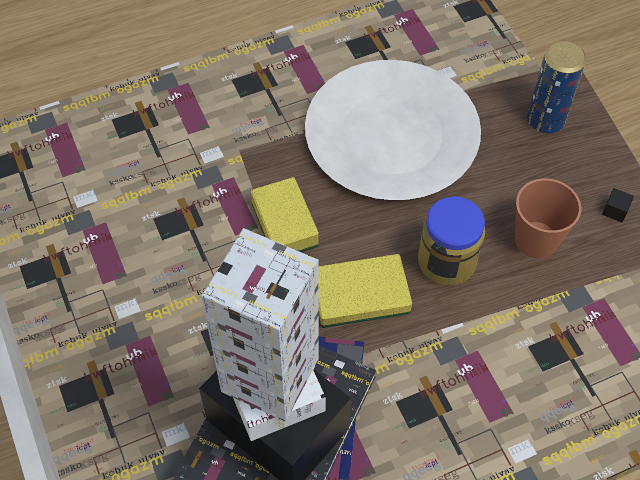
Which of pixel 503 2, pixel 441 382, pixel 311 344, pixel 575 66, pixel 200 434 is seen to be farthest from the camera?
pixel 503 2

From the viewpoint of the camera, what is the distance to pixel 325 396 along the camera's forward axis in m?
1.035

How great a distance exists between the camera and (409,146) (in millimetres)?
1367

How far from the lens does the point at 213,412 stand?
106.9 cm

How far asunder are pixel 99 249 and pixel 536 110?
0.604 metres

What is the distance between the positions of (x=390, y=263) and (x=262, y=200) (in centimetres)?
18.3

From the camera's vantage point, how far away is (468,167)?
1333 mm

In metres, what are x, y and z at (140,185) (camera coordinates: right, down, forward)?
(-0.238, -0.072, 1.339)

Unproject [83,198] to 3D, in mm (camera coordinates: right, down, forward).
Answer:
(-311, -54, 1328)

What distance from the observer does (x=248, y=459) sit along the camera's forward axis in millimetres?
1093

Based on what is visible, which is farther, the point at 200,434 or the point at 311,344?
the point at 200,434

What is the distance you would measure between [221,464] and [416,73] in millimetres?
628

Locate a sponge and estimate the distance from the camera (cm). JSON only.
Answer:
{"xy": [285, 215], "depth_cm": 127.4}

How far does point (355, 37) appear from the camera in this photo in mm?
1475

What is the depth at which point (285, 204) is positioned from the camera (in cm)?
128.2

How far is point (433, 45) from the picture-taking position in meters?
1.468

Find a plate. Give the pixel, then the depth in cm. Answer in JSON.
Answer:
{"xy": [392, 129], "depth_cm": 138.2}

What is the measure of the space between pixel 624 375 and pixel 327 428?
394mm
